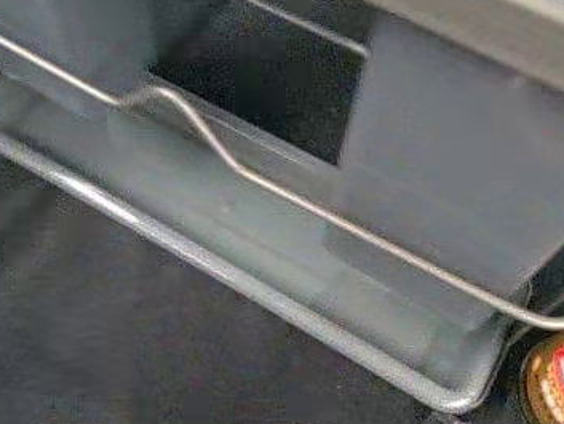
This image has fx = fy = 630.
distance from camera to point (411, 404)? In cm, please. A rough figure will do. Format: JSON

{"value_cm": 24}

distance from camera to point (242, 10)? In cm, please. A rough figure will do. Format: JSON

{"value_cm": 34}

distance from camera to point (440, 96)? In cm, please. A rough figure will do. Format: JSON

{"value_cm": 14}

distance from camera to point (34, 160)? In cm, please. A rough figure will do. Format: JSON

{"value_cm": 26}

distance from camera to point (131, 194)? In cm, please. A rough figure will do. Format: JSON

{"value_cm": 27}

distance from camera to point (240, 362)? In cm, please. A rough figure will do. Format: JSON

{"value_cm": 24}

